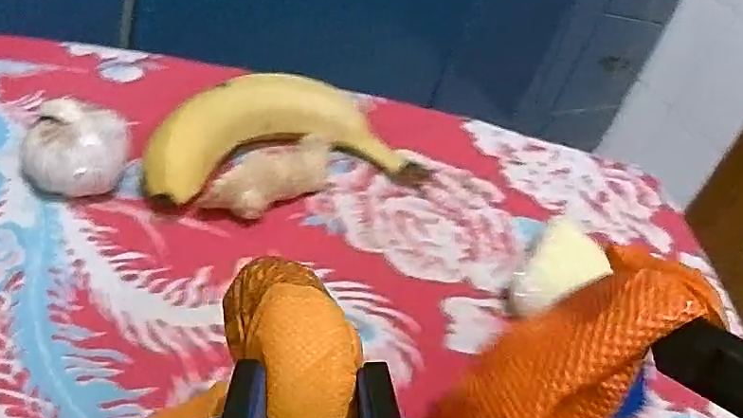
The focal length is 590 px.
Input: If x-coordinates increased from the right edge toward the left edge, would the banana have a lower x-coordinate than the garlic bulb?
Output: yes
Input: Which side of the garlic bulb is the inner side, facing the ginger root, in the image, left or right?
Output: right
Input: Does the bunched orange rubber glove fail to be nearer the lens than the ginger root?
Output: no
Input: Measured horizontally, which side edge of the photo is a longer distance from the banana: right or left?
Output: right
Input: A laser rangefinder at the camera fires one pulse that strikes both the ginger root and the bunched orange rubber glove. Does the reflection off the ginger root come back earlier?
Output: no
